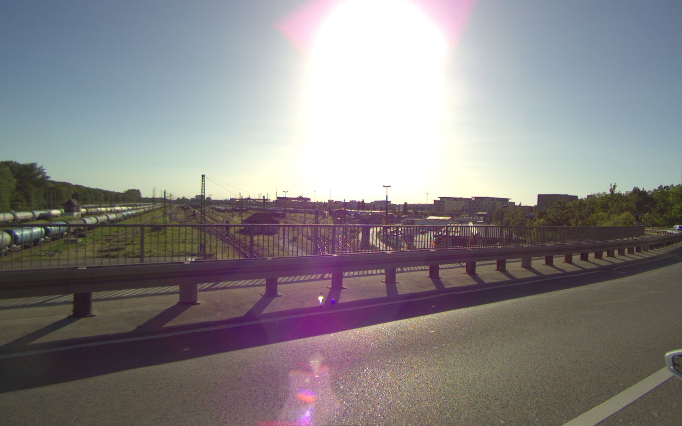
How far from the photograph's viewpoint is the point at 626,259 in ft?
43.1

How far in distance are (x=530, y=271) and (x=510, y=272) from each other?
78 cm

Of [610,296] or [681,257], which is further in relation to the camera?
[681,257]

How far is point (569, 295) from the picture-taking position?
6.91 meters

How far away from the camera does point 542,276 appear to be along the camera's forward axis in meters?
9.11

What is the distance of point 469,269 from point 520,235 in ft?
26.4

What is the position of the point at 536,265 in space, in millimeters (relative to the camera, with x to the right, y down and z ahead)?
(5690, 1422, 10315)

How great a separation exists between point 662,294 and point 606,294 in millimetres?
1254

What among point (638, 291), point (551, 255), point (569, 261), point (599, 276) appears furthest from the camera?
point (551, 255)

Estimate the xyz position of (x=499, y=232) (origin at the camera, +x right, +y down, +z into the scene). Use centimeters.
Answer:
(643, 67, 1444)

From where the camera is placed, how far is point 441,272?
8443 millimetres

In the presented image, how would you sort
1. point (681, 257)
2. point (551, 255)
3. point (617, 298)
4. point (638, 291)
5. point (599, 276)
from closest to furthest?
1. point (617, 298)
2. point (638, 291)
3. point (599, 276)
4. point (551, 255)
5. point (681, 257)

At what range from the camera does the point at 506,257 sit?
11.5 m

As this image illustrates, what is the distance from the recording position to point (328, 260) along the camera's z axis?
636cm

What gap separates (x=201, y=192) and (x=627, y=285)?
58340 mm

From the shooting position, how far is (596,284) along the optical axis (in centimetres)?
824

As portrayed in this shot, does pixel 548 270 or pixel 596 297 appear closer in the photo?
pixel 596 297

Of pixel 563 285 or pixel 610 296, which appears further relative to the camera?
pixel 563 285

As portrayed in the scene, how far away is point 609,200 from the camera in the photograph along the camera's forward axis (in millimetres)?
77170

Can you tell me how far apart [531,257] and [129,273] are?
465 inches

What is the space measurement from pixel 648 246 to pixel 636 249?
7.91 feet

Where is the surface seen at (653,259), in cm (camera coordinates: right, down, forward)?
(1220, 166, 1378)

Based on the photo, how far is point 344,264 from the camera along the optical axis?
6.57 metres
